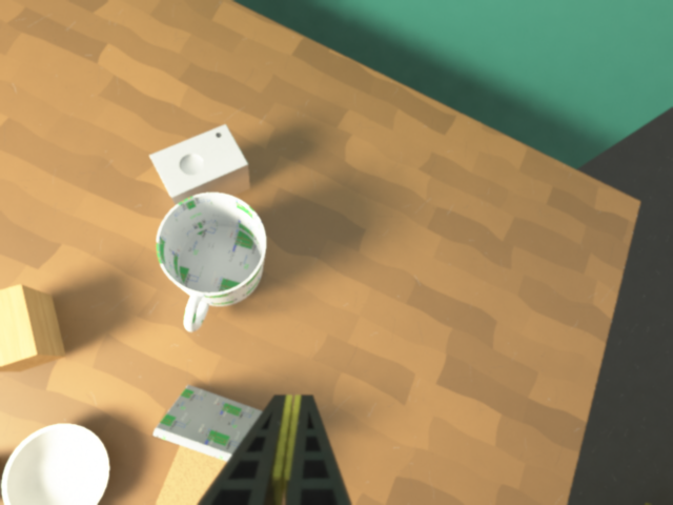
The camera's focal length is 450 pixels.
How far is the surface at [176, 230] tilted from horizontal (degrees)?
Roughly 88°.

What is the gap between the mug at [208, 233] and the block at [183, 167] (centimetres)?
Roughly 2.1 cm.

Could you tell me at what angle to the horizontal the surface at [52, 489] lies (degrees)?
Roughly 1°.

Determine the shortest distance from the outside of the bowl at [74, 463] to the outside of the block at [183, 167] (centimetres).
Roughly 22.7 cm.

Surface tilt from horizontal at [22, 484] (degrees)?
Roughly 47°.

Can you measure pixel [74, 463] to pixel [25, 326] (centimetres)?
Roughly 14.0 cm.

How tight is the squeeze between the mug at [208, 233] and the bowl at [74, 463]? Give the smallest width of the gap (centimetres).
Roughly 12.6 cm.

